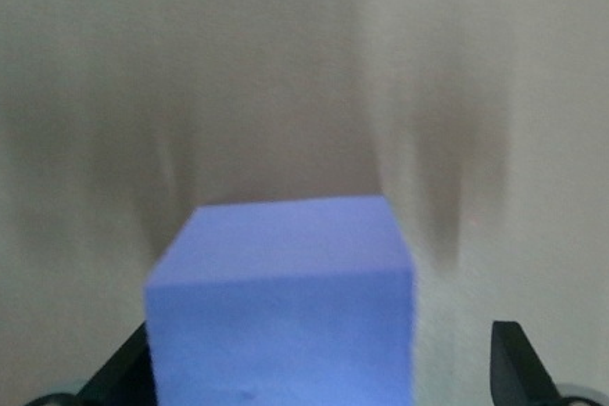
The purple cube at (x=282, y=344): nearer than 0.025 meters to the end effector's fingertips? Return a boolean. False
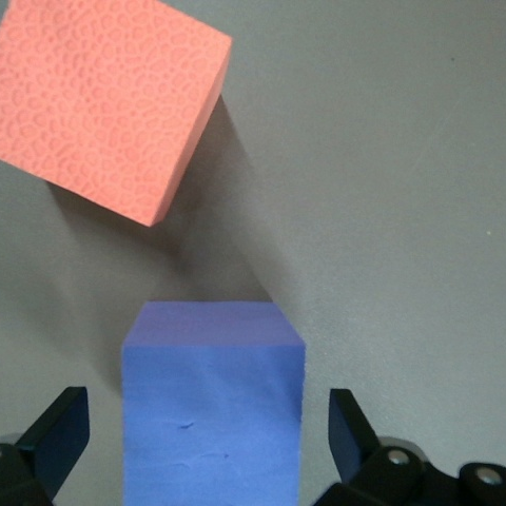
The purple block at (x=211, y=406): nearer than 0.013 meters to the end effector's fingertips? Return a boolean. False
